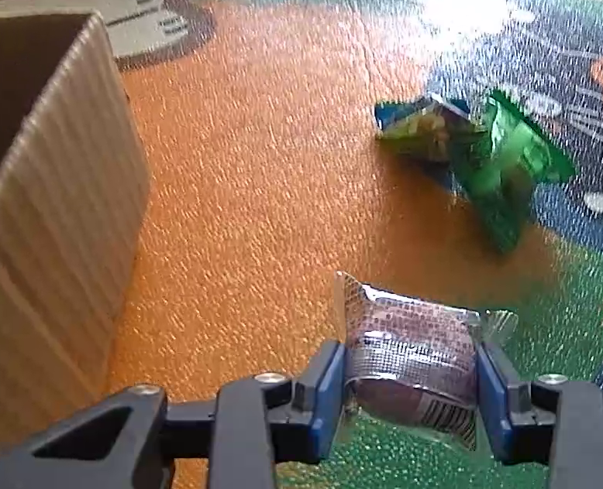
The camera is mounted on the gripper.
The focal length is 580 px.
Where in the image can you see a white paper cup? no white paper cup in this image
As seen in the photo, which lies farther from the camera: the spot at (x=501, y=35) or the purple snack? the spot at (x=501, y=35)
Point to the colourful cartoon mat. (x=280, y=133)
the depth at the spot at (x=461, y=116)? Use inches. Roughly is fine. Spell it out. ten inches
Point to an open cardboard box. (x=32, y=179)
